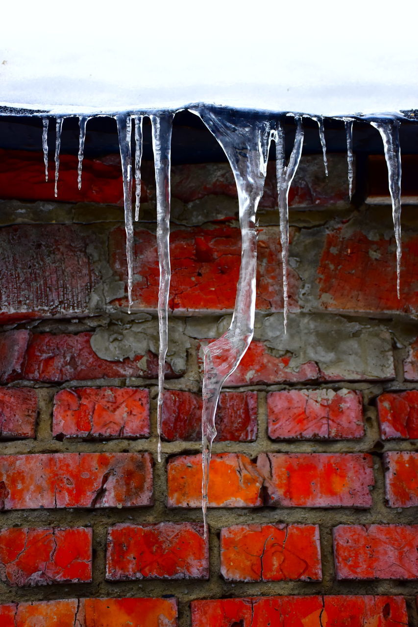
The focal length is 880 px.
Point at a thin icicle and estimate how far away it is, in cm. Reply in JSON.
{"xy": [239, 329], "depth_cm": 103.5}
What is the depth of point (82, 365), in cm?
113.7
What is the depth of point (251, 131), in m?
0.954
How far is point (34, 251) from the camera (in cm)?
113.6
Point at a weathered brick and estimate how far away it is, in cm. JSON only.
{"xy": [203, 268], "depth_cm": 115.4}
